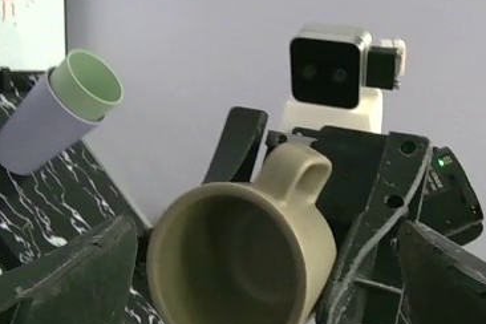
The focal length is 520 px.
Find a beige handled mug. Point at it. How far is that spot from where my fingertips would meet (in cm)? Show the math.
Where the fingertips would meet: at (268, 233), depth ≈ 14.9 cm
Beige handled mug: at (242, 252), depth ≈ 21.4 cm
Forward = object depth - fingertip depth = 21.4 - 14.9 = 6.5 cm
Right of the fingertips ≈ -1.2 cm
Down from the fingertips ≈ 1.7 cm
Total distance = √(forward² + right² + down²) = √(6.5² + (-1.2)² + 1.7²) = 6.8 cm
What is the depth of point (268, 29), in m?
0.795
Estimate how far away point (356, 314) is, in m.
0.227
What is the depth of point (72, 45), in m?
0.878
